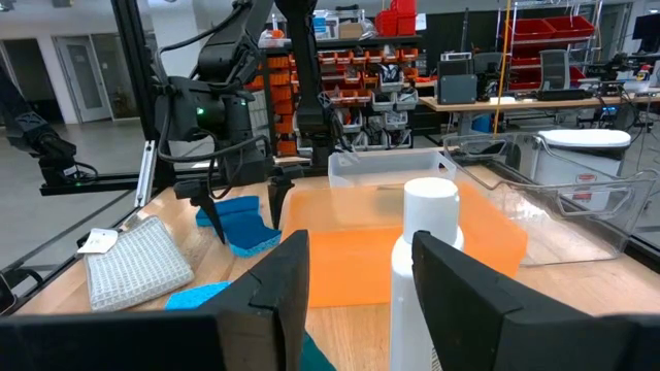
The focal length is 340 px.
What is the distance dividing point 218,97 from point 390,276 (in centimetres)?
30.3

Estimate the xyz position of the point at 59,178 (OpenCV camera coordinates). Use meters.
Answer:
(-0.611, -0.017, 0.738)

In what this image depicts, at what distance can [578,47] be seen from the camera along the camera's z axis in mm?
3522

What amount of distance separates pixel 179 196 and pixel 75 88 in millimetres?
4984

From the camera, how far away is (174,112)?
1.300 ft

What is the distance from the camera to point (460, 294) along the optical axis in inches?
2.92

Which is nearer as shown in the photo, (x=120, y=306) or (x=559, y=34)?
(x=120, y=306)

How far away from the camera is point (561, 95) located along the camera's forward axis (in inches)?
90.71

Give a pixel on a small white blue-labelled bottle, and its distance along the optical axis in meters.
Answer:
(405, 307), 0.159 meters

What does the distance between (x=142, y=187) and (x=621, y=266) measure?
0.770 metres

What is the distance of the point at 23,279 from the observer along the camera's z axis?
40.0cm

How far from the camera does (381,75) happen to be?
248.1 cm

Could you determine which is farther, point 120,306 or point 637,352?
point 120,306

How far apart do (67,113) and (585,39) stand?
19.726 feet

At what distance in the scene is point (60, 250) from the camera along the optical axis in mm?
2242

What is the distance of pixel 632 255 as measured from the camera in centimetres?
39.8

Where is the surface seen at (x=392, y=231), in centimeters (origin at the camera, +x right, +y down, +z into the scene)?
(5.3, 4.1, 30.7)

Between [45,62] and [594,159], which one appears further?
[45,62]
